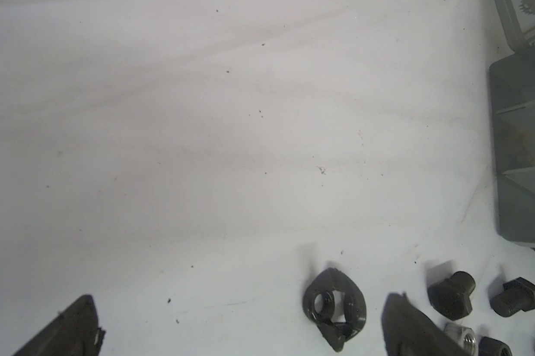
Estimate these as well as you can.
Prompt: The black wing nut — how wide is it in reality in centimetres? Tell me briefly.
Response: My estimate is 3.3 centimeters.

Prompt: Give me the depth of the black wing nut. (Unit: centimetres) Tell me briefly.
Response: Approximately 17.8 centimeters.

